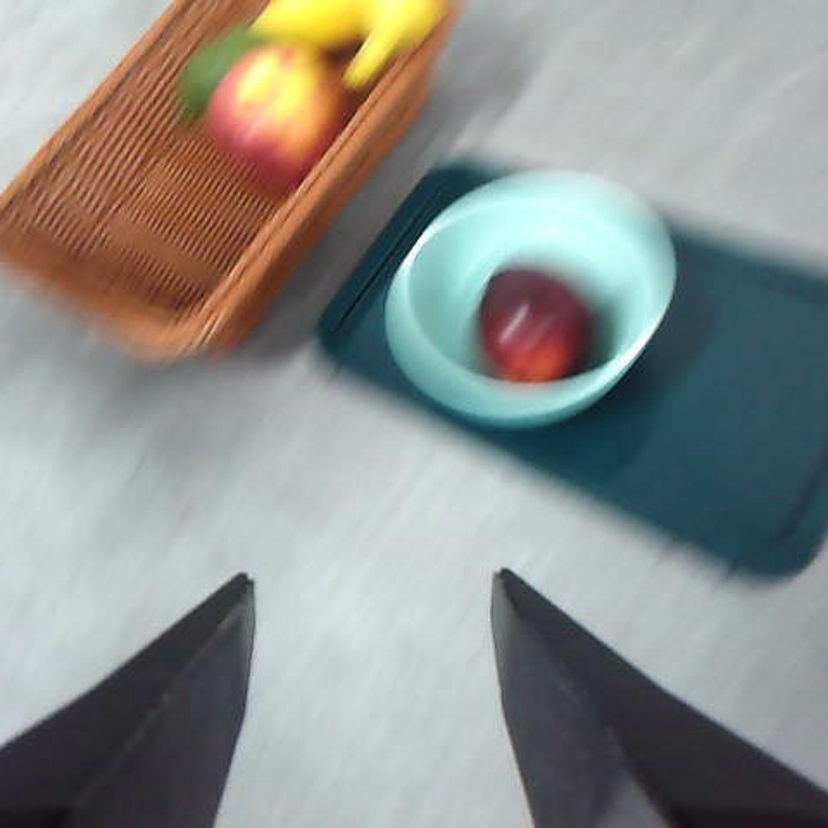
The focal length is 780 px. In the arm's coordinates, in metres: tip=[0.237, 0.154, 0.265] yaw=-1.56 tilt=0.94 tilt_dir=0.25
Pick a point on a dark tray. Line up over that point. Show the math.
Dark tray: at (728, 440)
Where the gripper would land: (539, 771)
Error right in the image ≈ 0.098 m
Error up in the image ≈ 0.134 m
Image right, in the arm's axes = (cos(yaw), sin(yaw)) = (cos(-1.56), sin(-1.56)) = (0.011, -1.000)
Image up, in the arm's axes = (-sin(yaw), cos(yaw)) = (1.000, 0.011)
Move = error right × image right + error up × image up = 0.098 × (0.011, -1.000) + 0.134 × (1.000, 0.011) = (0.135, -0.097) m
New position = tip + move = (0.237, 0.154) + (0.135, -0.097) = (0.372, 0.057) m
Length of the move = √(0.135² + (-0.097)²) = 0.166 m
Lined up already (within 0.02 m)? 0.166 ≥ 0.02, so no
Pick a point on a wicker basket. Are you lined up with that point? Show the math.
Wicker basket: at (131, 219)
Where the gripper would land: (539, 771)
Error right in the image ≈ -0.225 m
Error up in the image ≈ 0.328 m
Image right, in the arm's axes = (cos(yaw), sin(yaw)) = (cos(-1.56), sin(-1.56)) = (0.011, -1.000)
Image up, in the arm's axes = (-sin(yaw), cos(yaw)) = (1.000, 0.011)
Move = error right × image right + error up × image up = -0.225 × (0.011, -1.000) + 0.328 × (1.000, 0.011) = (0.326, 0.229) m
New position = tip + move = (0.237, 0.154) + (0.326, 0.229) = (0.563, 0.383) m
Length of the move = √(0.326² + 0.229²) = 0.398 m
Lined up (within 0.02 m)? 0.398 ≥ 0.02, so no
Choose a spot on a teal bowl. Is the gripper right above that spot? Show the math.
Teal bowl: at (571, 225)
Where the gripper would land: (539, 771)
Error right in the image ≈ 0.046 m
Error up in the image ≈ 0.234 m
Image right, in the arm's axes = (cos(yaw), sin(yaw)) = (cos(-1.56), sin(-1.56)) = (0.011, -1.000)
Image up, in the arm's axes = (-sin(yaw), cos(yaw)) = (1.000, 0.011)
Move = error right × image right + error up × image up = 0.046 × (0.011, -1.000) + 0.234 × (1.000, 0.011) = (0.235, -0.043) m
New position = tip + move = (0.237, 0.154) + (0.235, -0.043) = (0.472, 0.111) m
Length of the move = √(0.235² + (-0.043)²) = 0.239 m
Lined up (within 0.02 m)? 0.239 ≥ 0.02, so no
